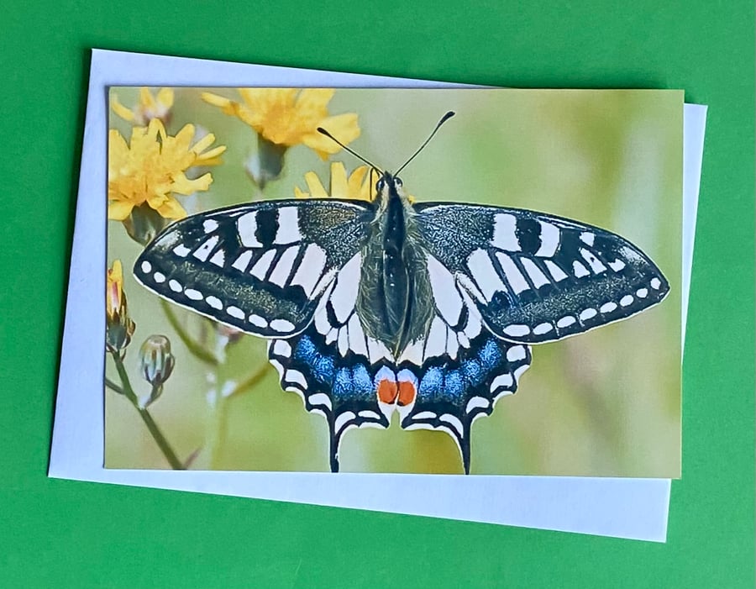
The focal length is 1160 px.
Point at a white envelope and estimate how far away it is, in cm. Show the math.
Pixel: (316, 488)
Opposite edges: (74, 231), (664, 528)
Span in the image = √((664 − 74)² + (528 − 231)²) = 661 px
Actual span ≈ 17.2 cm
Distance from the camera = focal length × actual span / span in the image = 1160 × 17.2 / 661 = 30.2 cm
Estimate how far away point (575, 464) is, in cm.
30.0
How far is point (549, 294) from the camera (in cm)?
29.8
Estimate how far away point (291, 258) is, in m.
0.298
